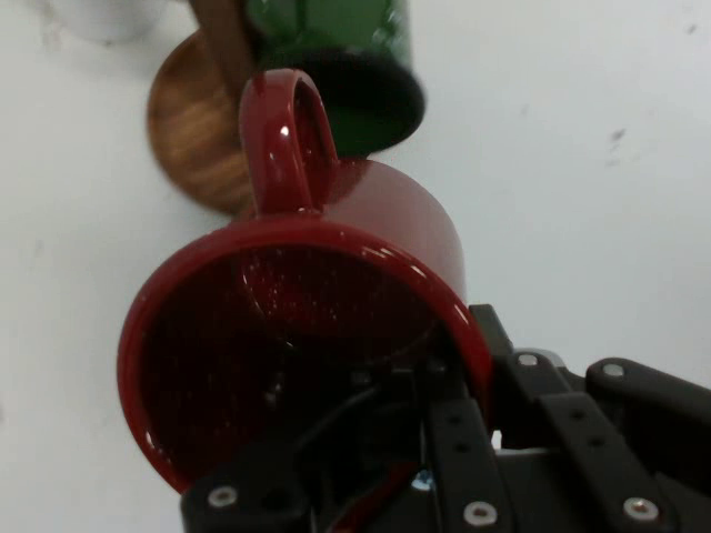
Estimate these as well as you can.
What depth would a depth sensor at the camera report for the red mug at (x=300, y=332)?
230 mm.
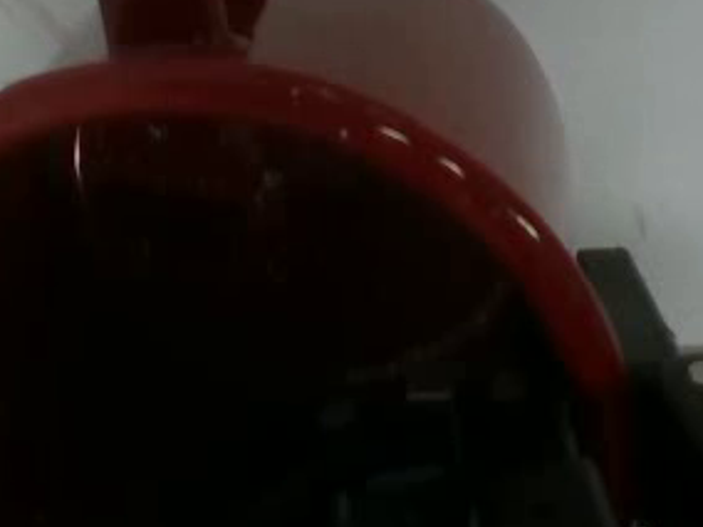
What depth would a depth sensor at the camera report for point (x=1, y=105)?
145 mm.
